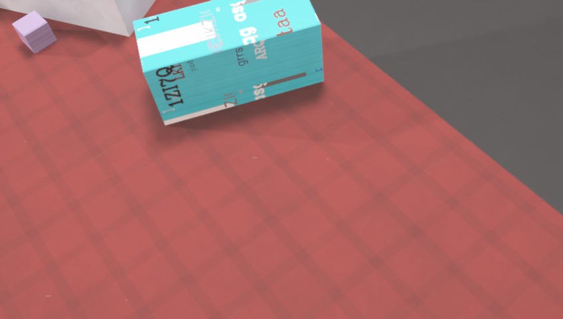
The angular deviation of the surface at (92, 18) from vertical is 0°.
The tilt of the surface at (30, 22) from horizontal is 0°.
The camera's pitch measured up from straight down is 35°.
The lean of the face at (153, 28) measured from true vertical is 90°.
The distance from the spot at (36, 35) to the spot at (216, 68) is 17.9 cm.
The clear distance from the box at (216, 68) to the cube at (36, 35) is 10.2 cm.
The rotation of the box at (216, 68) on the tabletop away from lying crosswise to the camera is 16°.
